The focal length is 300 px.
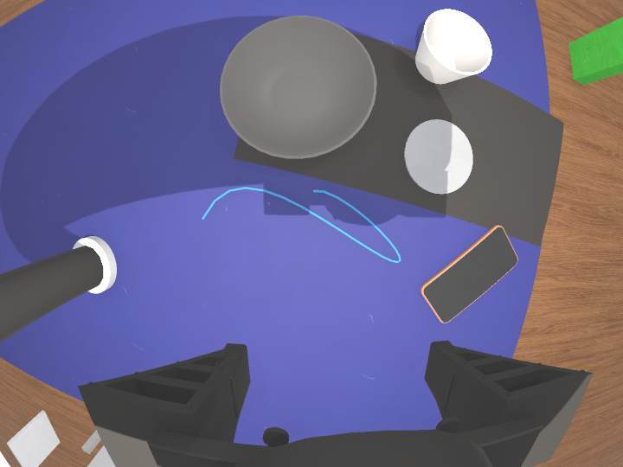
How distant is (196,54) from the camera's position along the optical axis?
344 millimetres

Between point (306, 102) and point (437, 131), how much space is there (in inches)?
6.66

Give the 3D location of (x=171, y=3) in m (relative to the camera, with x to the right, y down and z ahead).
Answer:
(-0.211, -0.347, 0.329)

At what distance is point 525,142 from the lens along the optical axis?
347 millimetres

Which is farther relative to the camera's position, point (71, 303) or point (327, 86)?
point (71, 303)

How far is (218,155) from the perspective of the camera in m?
0.366

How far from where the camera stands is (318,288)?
390mm

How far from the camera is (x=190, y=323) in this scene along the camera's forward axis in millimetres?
406

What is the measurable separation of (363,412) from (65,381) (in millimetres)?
624

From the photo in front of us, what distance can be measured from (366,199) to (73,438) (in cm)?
280.7

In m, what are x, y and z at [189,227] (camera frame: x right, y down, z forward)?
(-0.164, -0.008, 0.383)

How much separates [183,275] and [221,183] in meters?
0.140

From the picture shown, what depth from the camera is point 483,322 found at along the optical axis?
0.392 metres

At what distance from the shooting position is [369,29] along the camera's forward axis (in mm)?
332

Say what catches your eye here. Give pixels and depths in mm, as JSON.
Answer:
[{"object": "phone", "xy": [470, 274], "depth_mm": 372}, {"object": "coaster", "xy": [438, 156], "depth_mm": 353}, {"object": "cup", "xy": [452, 47], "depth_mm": 317}, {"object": "bowl", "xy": [298, 86], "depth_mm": 345}]

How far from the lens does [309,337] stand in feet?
1.320

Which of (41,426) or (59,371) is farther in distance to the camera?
(41,426)

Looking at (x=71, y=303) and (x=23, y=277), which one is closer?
(x=23, y=277)
